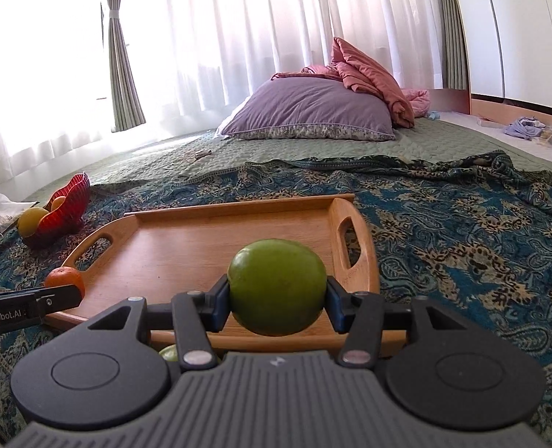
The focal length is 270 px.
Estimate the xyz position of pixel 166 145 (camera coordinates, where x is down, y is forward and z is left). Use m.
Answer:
(-0.429, 1.379, 0.602)

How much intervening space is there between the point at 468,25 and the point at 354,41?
0.75 meters

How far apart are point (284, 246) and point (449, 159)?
24.44 inches

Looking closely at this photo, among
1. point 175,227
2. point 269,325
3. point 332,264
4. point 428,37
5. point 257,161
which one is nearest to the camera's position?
point 269,325

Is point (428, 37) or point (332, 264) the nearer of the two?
point (332, 264)

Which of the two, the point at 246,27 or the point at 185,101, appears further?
the point at 185,101

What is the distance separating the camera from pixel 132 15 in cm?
127.2

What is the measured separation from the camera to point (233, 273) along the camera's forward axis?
0.400 feet

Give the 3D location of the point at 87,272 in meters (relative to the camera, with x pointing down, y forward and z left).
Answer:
(0.066, 0.291, 0.245)

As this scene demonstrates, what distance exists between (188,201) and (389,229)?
0.36 meters

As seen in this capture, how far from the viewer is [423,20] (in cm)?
117.1

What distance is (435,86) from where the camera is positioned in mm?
1360

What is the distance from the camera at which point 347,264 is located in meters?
0.25

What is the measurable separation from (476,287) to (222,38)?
177.6 centimetres

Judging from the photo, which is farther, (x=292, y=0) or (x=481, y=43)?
(x=292, y=0)

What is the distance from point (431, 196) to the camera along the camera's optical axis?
0.39 metres

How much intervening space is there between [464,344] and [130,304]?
101 mm

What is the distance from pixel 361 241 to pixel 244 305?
0.16 meters

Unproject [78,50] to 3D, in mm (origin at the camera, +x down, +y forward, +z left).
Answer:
(-1119, 1156, 1310)

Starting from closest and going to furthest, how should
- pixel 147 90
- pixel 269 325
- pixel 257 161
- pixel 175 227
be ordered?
1. pixel 269 325
2. pixel 175 227
3. pixel 257 161
4. pixel 147 90

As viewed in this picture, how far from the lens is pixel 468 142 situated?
674 mm

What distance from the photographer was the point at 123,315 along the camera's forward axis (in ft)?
0.26

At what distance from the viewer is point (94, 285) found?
278 mm
